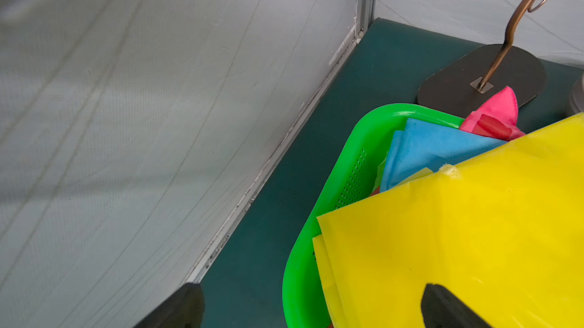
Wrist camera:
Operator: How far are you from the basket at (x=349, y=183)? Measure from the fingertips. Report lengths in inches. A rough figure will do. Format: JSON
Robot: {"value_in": 7}
